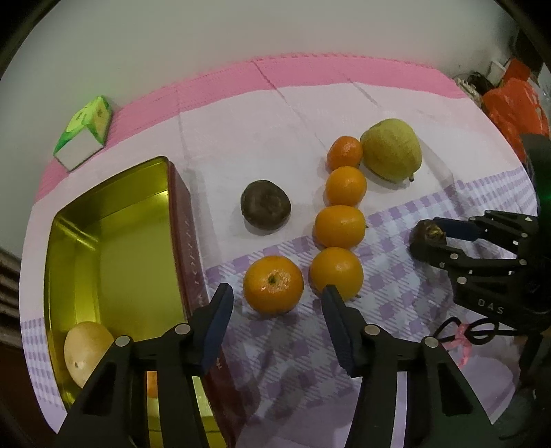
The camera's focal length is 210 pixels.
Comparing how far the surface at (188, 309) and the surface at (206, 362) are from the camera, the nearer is the surface at (206, 362).
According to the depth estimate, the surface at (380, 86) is 0.29 meters from the camera.
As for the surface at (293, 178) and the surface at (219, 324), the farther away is the surface at (293, 178).
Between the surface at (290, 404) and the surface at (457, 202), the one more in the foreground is the surface at (290, 404).
